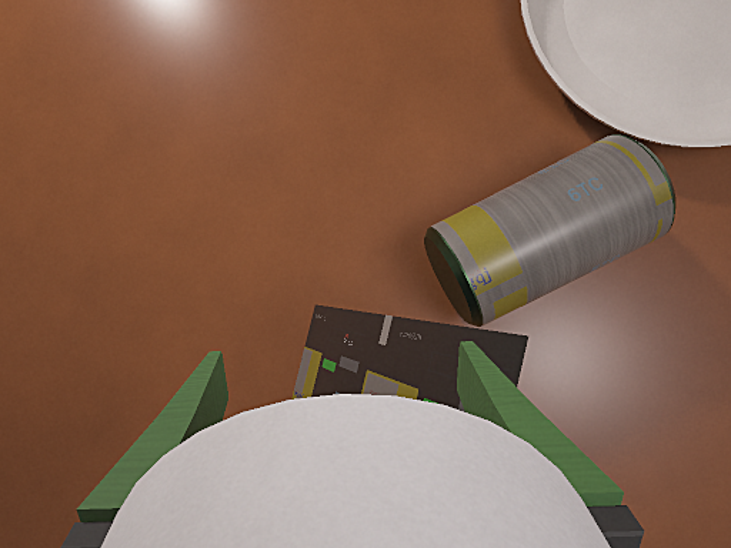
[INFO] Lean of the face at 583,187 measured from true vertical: 72°
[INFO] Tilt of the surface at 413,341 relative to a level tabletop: 61°
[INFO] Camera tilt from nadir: 8°
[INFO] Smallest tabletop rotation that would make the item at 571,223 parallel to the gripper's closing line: 24°
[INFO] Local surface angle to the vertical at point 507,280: 61°
